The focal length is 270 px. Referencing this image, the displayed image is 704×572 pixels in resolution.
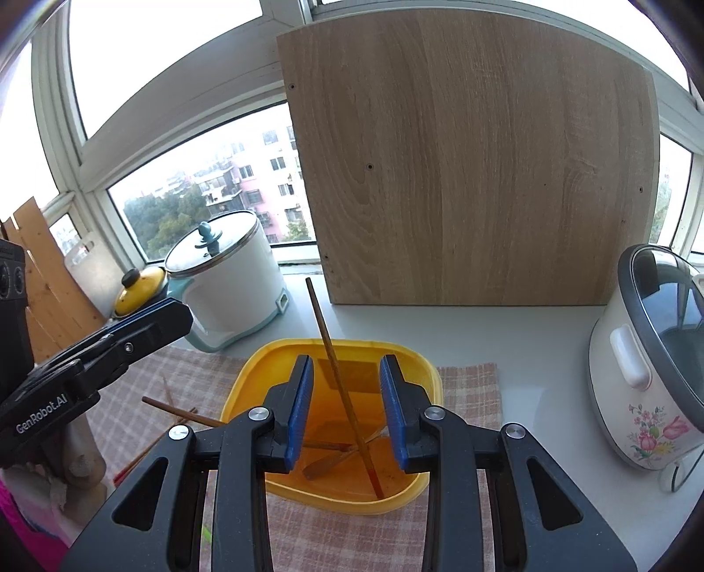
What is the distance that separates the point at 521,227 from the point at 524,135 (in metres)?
0.119

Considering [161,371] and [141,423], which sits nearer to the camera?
[141,423]

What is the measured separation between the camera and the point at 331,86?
0.820ft

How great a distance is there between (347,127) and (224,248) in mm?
220

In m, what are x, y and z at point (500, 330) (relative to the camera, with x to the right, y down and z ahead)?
(0.214, 0.053, 0.333)

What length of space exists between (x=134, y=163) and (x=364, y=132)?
0.525m

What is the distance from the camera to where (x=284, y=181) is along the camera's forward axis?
0.464 m

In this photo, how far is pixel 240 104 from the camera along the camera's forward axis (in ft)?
1.057

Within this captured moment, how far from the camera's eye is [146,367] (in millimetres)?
398

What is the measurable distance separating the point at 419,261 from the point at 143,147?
1.818ft

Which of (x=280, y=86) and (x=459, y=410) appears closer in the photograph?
(x=459, y=410)

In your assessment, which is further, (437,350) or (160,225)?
(160,225)

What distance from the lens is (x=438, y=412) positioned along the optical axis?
7.8 centimetres

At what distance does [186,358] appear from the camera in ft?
1.307

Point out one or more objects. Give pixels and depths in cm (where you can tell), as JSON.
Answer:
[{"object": "yellow plastic tub", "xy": [269, 357], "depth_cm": 20.5}, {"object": "flowered rice cooker", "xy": [651, 365]}, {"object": "wooden spoon", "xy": [328, 464], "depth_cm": 23.8}, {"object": "small yellow-lidded pot", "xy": [141, 286], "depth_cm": 44.1}]

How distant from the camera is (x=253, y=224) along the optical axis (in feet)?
1.211

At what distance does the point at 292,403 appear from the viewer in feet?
0.280

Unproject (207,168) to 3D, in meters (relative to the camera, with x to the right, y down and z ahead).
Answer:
(-0.287, -0.254, 0.461)
